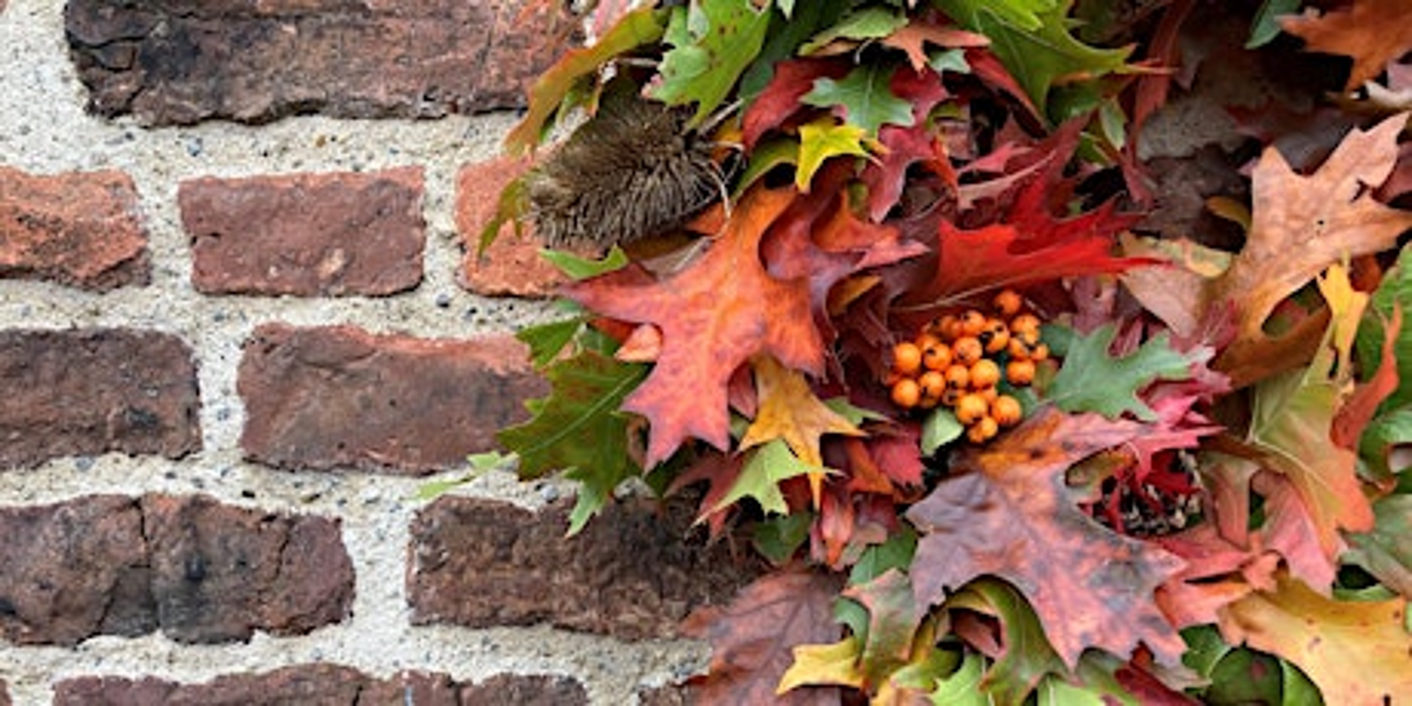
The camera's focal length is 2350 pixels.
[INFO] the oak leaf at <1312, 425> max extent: 0.15 m.
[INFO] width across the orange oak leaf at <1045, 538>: 0.14 m.
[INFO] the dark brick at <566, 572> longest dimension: 0.21 m.
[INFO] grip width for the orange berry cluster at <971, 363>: 0.09 m.
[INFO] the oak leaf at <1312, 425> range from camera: 1.24 m.
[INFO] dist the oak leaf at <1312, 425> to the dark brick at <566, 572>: 0.46 m.
